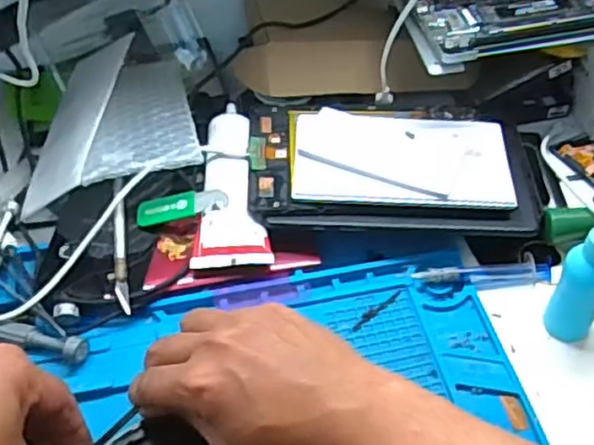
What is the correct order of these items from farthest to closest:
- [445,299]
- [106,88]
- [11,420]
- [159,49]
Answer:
[159,49] → [106,88] → [445,299] → [11,420]

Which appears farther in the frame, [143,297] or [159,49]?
[159,49]

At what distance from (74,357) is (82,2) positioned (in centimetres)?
34.2

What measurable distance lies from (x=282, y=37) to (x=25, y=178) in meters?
0.24

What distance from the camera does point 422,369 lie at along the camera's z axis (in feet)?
1.51

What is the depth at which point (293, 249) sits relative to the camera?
0.51 m

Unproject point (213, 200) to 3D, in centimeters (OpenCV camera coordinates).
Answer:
(-6.1, -1.6, 51.5)

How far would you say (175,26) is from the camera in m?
0.67

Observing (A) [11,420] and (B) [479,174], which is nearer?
(A) [11,420]

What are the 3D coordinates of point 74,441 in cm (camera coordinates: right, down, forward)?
(-12.6, 12.5, 39.5)

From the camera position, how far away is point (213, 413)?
1.117ft

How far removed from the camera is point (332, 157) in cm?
51.2

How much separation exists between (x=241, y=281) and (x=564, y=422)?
24.7cm

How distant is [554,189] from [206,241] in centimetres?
29.3

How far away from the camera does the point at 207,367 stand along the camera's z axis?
345 mm

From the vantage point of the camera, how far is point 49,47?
2.009ft

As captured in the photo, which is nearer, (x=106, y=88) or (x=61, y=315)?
(x=61, y=315)

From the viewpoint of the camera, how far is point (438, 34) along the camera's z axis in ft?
1.71

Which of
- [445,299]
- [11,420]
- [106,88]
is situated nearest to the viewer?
[11,420]

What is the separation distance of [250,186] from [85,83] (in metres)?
0.17

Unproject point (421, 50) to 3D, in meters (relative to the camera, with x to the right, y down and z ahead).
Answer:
(0.098, -0.134, 0.524)

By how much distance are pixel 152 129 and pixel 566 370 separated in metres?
0.35

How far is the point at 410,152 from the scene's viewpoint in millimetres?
508
